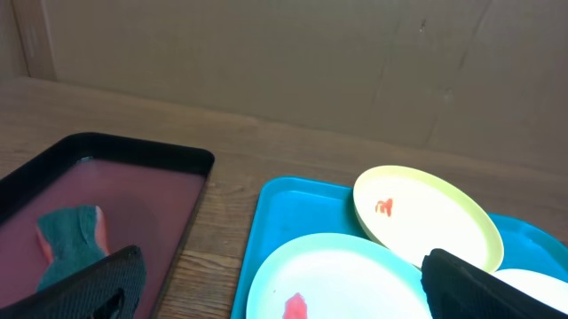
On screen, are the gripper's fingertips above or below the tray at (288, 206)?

below

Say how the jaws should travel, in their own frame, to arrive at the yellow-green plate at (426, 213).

right: 197 millimetres; down: 170 millimetres; forward: 257 millimetres

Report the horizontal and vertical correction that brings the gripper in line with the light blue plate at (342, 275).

right: 58 millimetres; down: 162 millimetres

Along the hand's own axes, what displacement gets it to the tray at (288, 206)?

right: 5 millimetres; down: 146 millimetres; forward: 240 millimetres

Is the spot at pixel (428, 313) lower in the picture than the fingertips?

yes

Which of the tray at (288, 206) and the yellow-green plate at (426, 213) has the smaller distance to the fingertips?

the tray

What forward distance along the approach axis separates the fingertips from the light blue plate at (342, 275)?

141 millimetres

